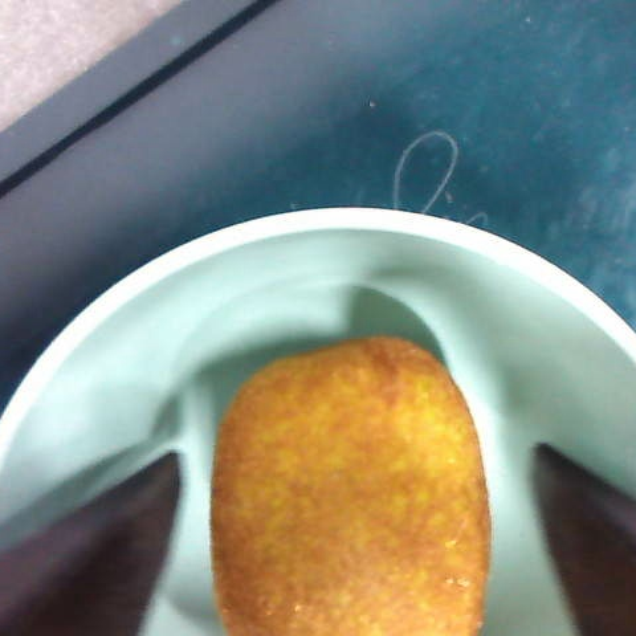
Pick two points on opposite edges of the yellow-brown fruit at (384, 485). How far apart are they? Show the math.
Actual size ≈ 5.1 cm
Edge pixels: (212, 485), (485, 485)
Size in pixels = 485 − 212 = 273 px
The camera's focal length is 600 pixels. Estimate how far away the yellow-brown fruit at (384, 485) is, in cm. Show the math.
Depth = focal length × actual size / size in pixels = 600 × 5.1 / 273 = 11.2 cm
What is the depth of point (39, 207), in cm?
14.6
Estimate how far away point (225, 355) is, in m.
0.141
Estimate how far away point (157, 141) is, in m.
0.146
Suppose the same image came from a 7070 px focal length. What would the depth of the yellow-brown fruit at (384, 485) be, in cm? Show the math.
Depth = focal length × actual size / size in pixels = 7070 × 5.1 / 273 = 132.1 cm
